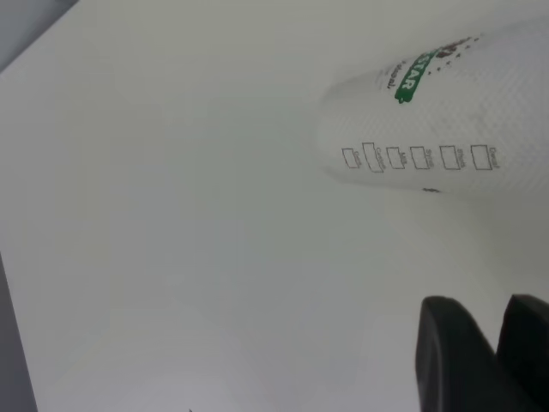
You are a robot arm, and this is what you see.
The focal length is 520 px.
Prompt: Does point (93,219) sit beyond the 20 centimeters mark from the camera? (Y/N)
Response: Y

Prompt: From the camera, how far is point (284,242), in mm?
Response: 375 millimeters

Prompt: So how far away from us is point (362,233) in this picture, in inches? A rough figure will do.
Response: 13 inches

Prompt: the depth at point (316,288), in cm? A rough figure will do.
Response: 36 centimeters

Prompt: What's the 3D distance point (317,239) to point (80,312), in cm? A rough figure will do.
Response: 28 centimeters

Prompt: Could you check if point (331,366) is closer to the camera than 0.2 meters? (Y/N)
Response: N

